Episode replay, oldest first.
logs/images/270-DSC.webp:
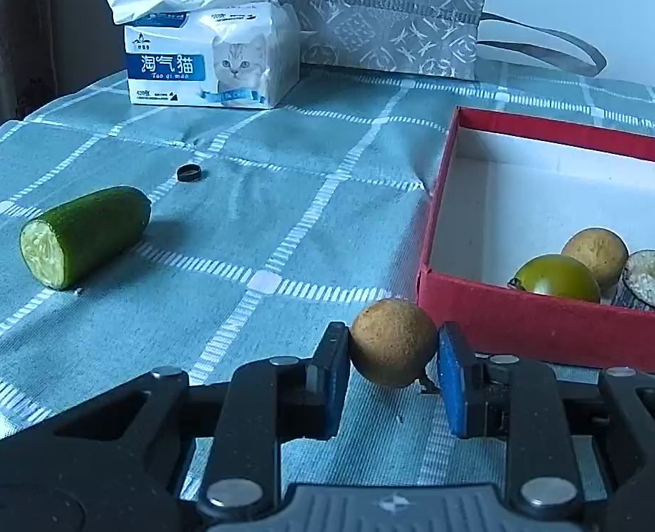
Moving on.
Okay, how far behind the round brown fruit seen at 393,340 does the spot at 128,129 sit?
0.236 meters.
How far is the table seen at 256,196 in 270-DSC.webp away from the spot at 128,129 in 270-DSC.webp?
0.146 meters.
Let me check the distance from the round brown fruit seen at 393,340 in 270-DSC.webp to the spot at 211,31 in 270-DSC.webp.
0.330 meters.
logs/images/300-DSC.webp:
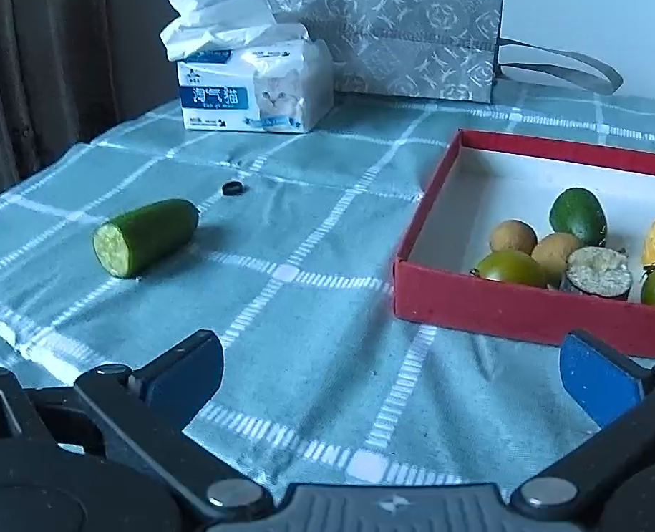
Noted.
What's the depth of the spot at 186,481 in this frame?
0.068 meters.
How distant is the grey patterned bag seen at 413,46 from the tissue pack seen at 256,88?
0.185 meters.
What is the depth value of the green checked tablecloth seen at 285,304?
0.279 meters.
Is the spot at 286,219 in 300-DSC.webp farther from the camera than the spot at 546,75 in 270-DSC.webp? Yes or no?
No.
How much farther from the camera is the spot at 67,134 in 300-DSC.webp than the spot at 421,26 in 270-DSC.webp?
0.440 meters.
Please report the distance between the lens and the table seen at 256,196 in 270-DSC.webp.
0.296 meters.
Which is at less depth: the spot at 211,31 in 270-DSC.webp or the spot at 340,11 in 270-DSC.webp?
The spot at 211,31 in 270-DSC.webp.
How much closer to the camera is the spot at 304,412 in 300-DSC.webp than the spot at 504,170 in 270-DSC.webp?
0.108 meters.
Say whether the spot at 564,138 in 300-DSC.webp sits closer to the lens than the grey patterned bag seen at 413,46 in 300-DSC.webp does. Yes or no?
Yes.
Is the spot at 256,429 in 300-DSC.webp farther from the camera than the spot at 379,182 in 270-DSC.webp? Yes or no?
No.
